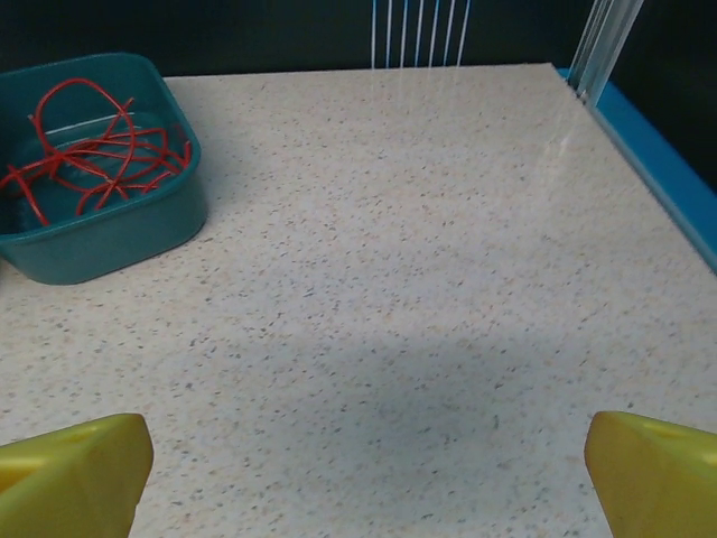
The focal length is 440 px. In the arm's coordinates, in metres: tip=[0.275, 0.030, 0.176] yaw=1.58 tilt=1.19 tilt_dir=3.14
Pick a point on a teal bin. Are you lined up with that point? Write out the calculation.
Teal bin: at (78, 249)
Where the gripper would land, going straight down: below the image
Offset right in the image ≈ -0.190 m
Offset up in the image ≈ 0.175 m
Image right, in the arm's axes = (cos(yaw), sin(yaw)) = (cos(1.58), sin(1.58)) = (-0.009, 1.000)
Image up, in the arm's axes = (-sin(yaw), cos(yaw)) = (-1.000, -0.009)
Move = offset right × image right + offset up × image up = -0.190 × (-0.009, 1.000) + 0.175 × (-1.000, -0.009) = (-0.173, -0.192) m
Goal = tip + move = (0.275, 0.030) + (-0.173, -0.192) = (0.102, -0.162) m
Length of the move = √((-0.173)² + (-0.192)²) = 0.258 m
Lined up (within 0.02 m)? 0.258 ≥ 0.02, so no
